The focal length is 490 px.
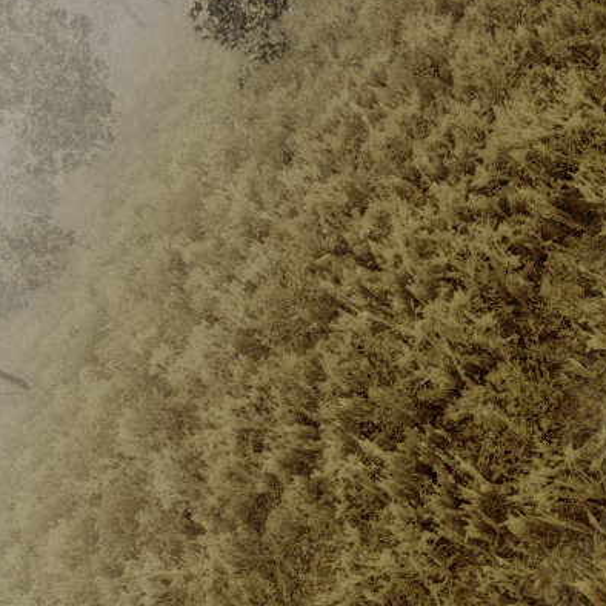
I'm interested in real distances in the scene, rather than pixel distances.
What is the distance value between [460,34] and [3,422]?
11.3 meters

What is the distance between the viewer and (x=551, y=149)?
350cm

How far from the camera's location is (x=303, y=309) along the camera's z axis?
15.9 ft

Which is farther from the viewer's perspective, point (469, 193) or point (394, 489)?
point (469, 193)

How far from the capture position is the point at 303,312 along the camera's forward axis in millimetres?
4849

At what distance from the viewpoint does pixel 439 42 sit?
5512mm

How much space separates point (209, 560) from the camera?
3.90 m

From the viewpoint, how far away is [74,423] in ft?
24.7

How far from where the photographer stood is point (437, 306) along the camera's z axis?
3.24 m

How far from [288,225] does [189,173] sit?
4540 mm

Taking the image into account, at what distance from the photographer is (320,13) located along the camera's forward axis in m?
7.62

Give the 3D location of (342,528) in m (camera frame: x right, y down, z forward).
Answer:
(0.27, 1.61, 3.40)

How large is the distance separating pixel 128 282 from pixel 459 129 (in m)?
6.14

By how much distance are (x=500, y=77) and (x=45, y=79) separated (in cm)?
1307

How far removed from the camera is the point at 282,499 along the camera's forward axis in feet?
12.5

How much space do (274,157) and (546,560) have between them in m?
6.02

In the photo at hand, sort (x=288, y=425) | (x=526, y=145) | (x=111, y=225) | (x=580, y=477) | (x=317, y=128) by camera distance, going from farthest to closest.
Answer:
(x=111, y=225)
(x=317, y=128)
(x=288, y=425)
(x=526, y=145)
(x=580, y=477)

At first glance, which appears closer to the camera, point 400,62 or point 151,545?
point 151,545

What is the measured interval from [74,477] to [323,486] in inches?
165

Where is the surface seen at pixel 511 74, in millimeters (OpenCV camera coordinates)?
(1663, -1827, 4387)

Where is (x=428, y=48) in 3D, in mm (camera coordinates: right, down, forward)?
(1210, -2500, 5313)

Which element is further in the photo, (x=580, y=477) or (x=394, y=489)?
(x=394, y=489)

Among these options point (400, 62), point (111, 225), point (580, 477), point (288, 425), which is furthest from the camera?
point (111, 225)
